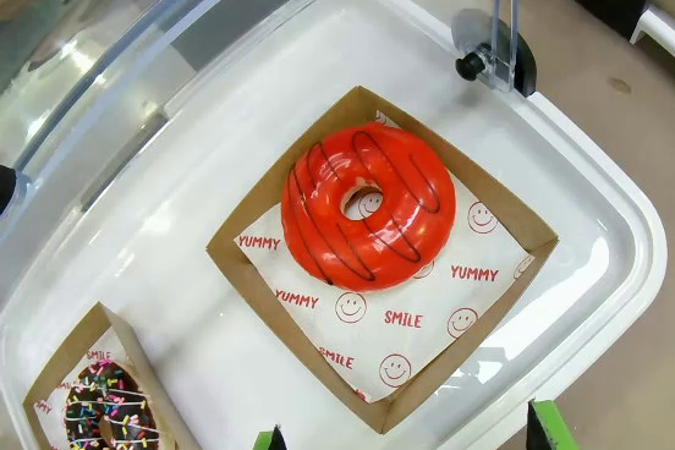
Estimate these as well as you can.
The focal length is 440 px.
how far between the white tray at <131, 256> and the red donut at <376, 252>
I need it in meters. No need to be exact. Answer: 0.18 meters.
Can you tell how far the white tray at <131, 256> is from the camera, in meters? No need to be exact. Answer: 0.27 meters.
For my lab report, what is the width of the red donut at <376, 252>, in meters? No need to be exact. Answer: 0.09 meters.
